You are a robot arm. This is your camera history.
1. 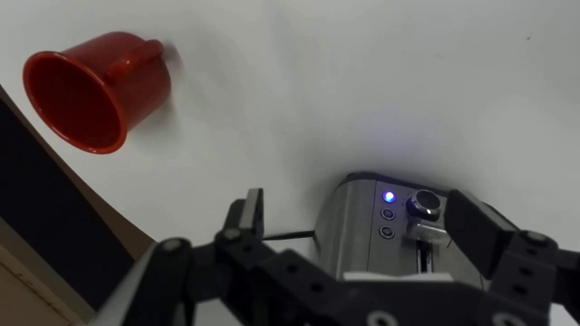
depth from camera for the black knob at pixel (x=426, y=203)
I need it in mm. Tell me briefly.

Estimated at 251 mm.

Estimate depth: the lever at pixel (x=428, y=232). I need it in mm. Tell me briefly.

Estimated at 234 mm.

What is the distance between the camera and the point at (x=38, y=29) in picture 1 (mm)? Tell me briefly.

327 mm from the camera.

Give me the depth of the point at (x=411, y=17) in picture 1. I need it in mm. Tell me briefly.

231 mm or so.

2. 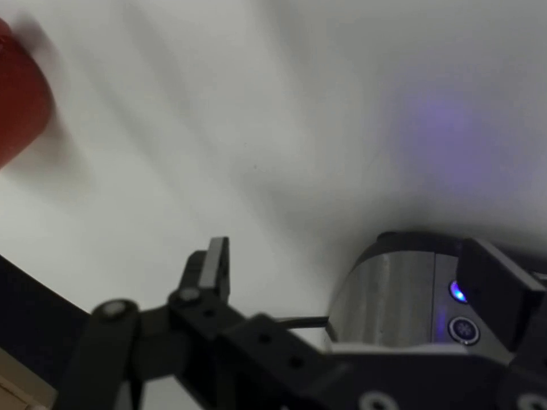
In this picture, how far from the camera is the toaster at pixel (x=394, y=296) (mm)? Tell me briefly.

About 171 mm from the camera.

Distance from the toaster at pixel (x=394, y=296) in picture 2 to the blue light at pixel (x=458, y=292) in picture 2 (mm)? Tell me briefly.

It's about 24 mm.

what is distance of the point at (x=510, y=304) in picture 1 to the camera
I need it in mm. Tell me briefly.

It's 76 mm away.

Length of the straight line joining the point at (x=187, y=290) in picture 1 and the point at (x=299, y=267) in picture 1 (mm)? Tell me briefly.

I get 33 mm.

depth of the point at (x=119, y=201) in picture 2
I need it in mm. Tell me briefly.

Looks like 278 mm.

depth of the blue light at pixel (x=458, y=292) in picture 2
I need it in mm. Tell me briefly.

Looks like 165 mm.

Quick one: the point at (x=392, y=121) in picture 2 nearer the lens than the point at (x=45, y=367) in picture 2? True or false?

true

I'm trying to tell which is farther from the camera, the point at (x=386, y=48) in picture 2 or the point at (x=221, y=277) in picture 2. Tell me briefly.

The point at (x=386, y=48) in picture 2 is farther.

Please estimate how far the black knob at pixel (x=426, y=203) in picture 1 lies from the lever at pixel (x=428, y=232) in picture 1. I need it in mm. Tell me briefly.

Roughly 26 mm in a straight line.

